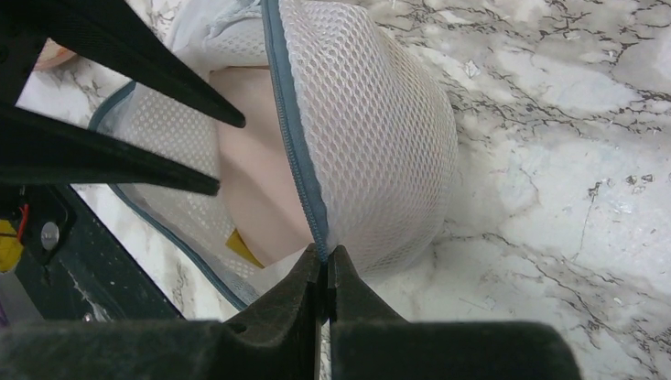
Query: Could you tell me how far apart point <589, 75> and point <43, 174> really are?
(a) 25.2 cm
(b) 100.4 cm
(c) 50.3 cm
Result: (a)
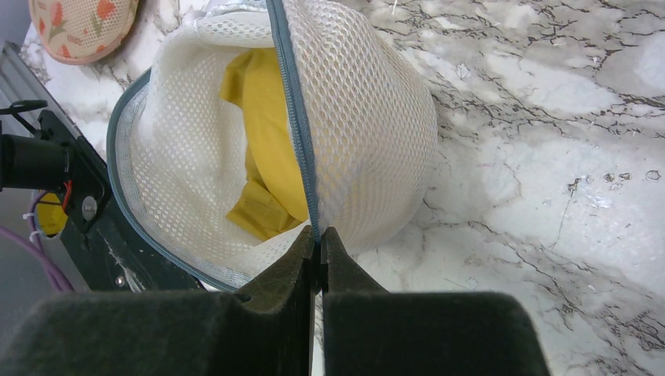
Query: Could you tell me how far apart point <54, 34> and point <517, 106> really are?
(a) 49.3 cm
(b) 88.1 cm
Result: (a)
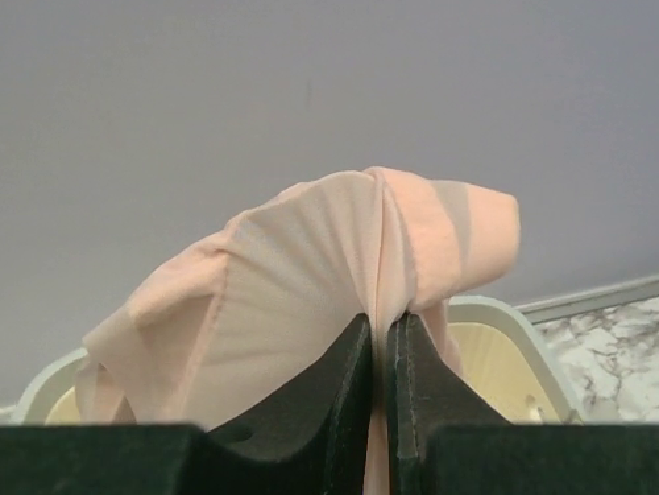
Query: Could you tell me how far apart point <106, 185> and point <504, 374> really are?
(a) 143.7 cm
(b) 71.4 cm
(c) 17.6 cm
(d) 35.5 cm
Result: (d)
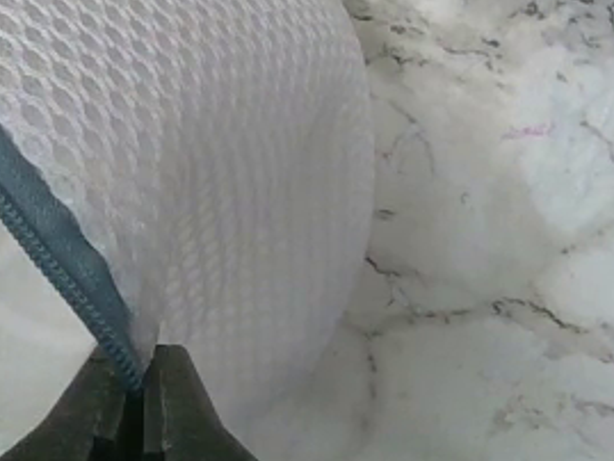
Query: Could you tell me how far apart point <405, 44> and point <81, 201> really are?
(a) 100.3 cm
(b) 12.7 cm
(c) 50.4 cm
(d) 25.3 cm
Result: (b)
